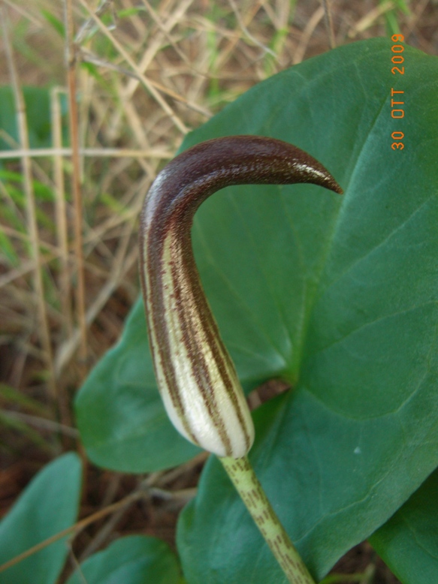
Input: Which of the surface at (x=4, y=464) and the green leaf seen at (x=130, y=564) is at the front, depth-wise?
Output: green leaf seen at (x=130, y=564)
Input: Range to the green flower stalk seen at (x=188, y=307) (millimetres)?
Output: 84
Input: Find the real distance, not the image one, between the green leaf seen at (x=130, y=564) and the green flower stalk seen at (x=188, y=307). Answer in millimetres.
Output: 72
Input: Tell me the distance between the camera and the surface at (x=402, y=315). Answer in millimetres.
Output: 94
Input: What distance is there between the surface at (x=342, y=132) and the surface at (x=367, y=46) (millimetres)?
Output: 12
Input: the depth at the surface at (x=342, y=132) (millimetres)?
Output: 99
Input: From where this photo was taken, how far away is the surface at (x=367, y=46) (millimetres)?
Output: 98
